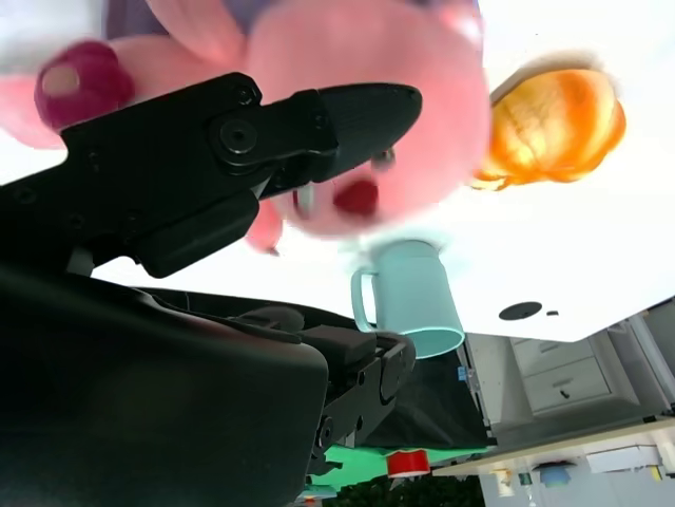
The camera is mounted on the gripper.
From where the picture was taken, the spot at [203, 184] is about 0.074 m away.
The camera's distance to the spot at [212, 150] comes out to 0.074 m.
In this photo, of the spot at [177, 227] and the spot at [359, 304], the more distant one is the spot at [359, 304].
The Euclidean distance from the spot at [203, 184] to the spot at [177, 227] measures 0.009 m.
The distance separating the spot at [425, 459] and the spot at [359, 304] is roughly 0.726 m.
The camera's distance to the spot at [425, 459] comes out to 0.939 m.
As far as I can tell, the spot at [195, 190] is 0.073 m from the camera.
Relative to the camera, the spot at [256, 397] sits at a depth of 0.070 m.
